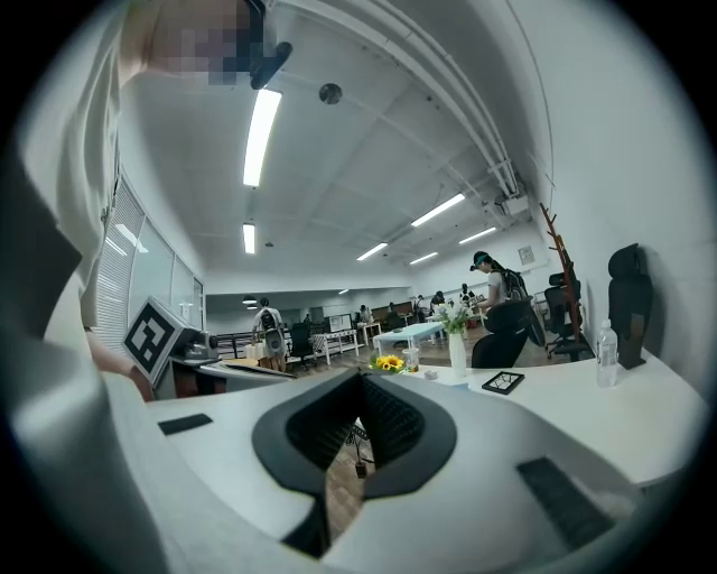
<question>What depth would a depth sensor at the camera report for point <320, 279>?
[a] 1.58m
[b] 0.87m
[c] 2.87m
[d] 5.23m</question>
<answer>d</answer>
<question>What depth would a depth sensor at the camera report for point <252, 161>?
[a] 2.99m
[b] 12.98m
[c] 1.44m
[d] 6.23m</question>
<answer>c</answer>
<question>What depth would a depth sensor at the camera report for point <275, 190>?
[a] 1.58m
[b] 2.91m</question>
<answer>b</answer>
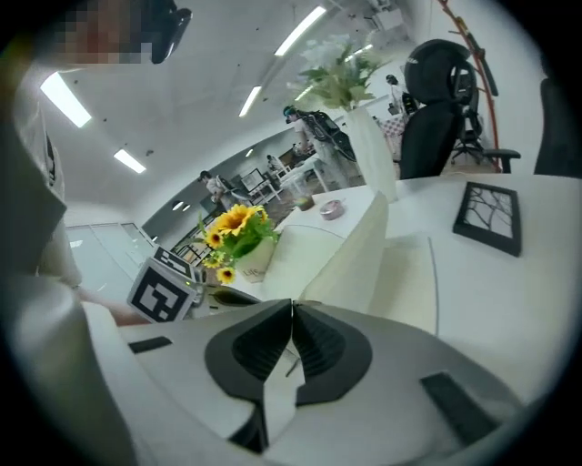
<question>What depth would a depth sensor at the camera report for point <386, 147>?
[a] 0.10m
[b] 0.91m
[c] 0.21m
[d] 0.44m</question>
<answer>c</answer>
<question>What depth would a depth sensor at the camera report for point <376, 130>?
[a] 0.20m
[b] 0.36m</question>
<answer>a</answer>
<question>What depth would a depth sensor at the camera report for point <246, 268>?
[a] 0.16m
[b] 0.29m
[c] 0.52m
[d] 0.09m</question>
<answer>b</answer>
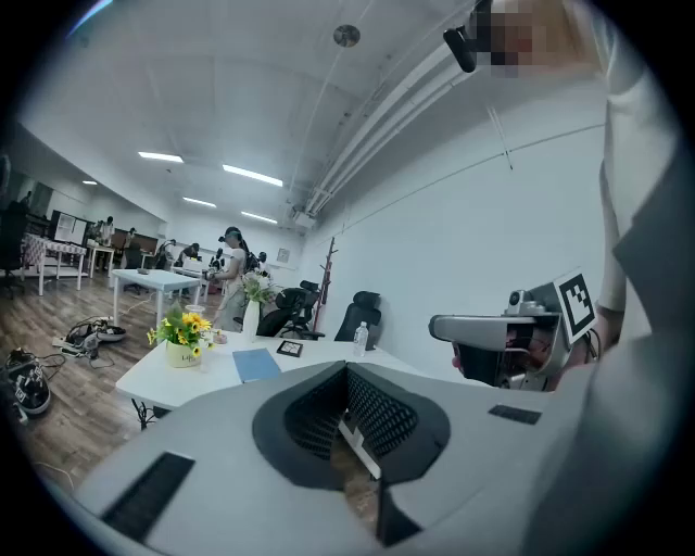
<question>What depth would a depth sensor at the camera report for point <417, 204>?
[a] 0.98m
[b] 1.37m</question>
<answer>b</answer>
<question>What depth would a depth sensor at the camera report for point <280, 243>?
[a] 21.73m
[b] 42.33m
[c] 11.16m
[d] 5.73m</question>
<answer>d</answer>
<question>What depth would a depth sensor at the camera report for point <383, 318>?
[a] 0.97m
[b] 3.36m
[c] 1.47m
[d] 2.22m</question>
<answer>c</answer>
